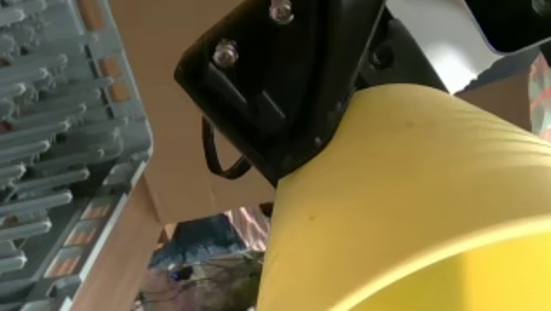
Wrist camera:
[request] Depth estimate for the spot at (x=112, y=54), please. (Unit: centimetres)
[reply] 70.4 centimeters
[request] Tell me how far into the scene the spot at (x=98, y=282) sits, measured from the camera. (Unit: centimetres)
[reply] 71.4 centimeters
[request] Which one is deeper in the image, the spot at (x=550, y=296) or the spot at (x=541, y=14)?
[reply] the spot at (x=541, y=14)
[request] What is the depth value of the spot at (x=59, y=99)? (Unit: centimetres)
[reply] 61.2 centimeters
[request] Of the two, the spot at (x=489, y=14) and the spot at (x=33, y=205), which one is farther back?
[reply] the spot at (x=33, y=205)
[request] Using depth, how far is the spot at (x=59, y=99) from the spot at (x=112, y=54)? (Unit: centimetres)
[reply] 11.6 centimeters
